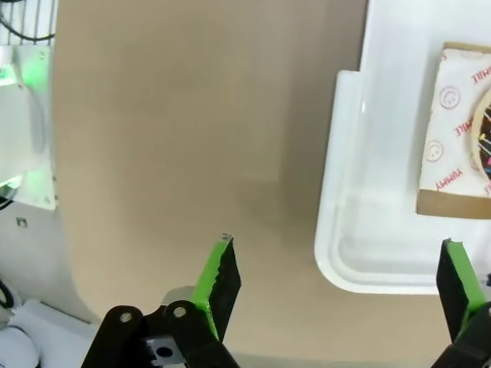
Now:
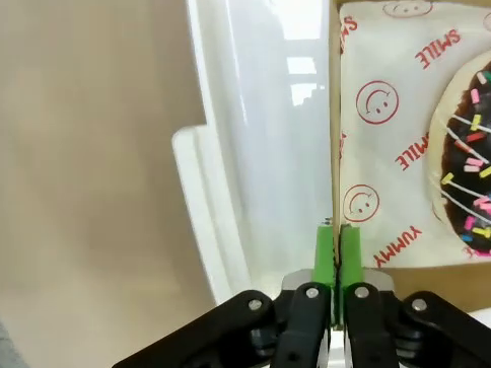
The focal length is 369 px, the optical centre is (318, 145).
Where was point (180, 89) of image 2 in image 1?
[330, 47]
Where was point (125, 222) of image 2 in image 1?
[253, 128]
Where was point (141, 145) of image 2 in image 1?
[290, 76]
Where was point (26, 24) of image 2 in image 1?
out of view
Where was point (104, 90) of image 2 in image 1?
[274, 32]
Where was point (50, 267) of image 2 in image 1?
[154, 158]
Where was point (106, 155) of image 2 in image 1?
[257, 76]
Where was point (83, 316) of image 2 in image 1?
[166, 208]
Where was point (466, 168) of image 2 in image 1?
out of view
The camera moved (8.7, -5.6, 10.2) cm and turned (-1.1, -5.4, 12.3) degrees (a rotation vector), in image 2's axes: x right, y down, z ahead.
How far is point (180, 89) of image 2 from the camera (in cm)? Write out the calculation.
Match in image 1: (330, 47)
Lens distortion: too large to triangulate
Depth by eye ≈ 17.3 cm
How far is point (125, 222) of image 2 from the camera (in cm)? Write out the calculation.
Match in image 1: (253, 128)
Lens distortion: too large to triangulate
Depth by eye ≈ 19.5 cm
